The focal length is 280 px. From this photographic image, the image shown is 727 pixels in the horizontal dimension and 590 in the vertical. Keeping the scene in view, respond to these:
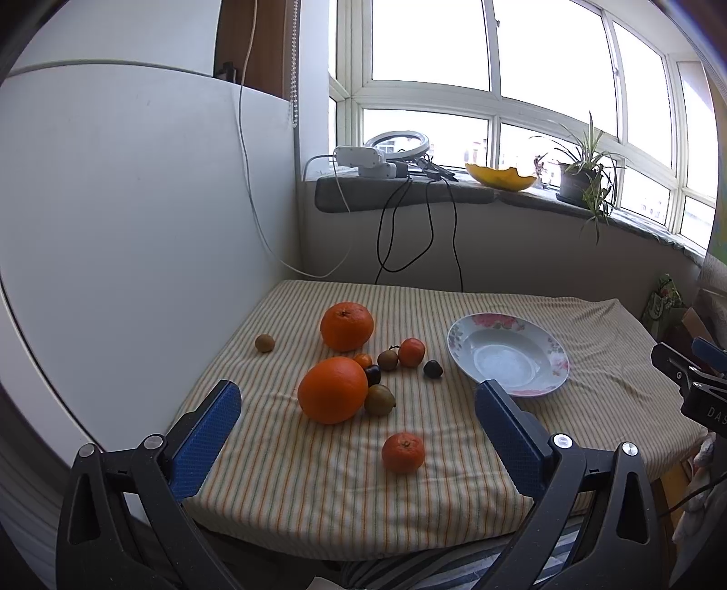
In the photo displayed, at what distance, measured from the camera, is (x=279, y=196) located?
53.6cm

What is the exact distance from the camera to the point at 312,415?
254 mm

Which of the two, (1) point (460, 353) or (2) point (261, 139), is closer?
(1) point (460, 353)

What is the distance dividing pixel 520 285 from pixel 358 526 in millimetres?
677

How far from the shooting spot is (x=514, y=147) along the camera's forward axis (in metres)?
1.106

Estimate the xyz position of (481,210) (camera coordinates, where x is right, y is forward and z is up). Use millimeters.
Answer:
(285, 576, 211)

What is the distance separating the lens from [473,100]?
100.1 cm

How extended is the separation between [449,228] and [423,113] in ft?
3.007

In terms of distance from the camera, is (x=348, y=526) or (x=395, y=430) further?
(x=395, y=430)

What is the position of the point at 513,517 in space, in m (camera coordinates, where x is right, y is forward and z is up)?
(0.139, 0.163, -0.192)

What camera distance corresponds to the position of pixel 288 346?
0.392 m

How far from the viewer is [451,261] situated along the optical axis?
2.110 feet

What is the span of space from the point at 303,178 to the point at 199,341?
1.512 ft

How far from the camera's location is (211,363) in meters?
0.348

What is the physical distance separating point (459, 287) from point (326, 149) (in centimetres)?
57.0

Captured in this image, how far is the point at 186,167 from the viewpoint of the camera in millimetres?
258

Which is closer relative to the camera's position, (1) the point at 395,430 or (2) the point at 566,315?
(1) the point at 395,430

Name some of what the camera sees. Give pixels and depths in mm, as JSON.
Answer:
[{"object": "small orange mandarin", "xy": [402, 451], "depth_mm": 212}, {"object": "greenish-brown kiwi", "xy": [379, 400], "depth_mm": 277}, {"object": "large round orange", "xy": [332, 390], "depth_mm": 252}, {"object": "cream striped cloth", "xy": [282, 481], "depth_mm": 210}]
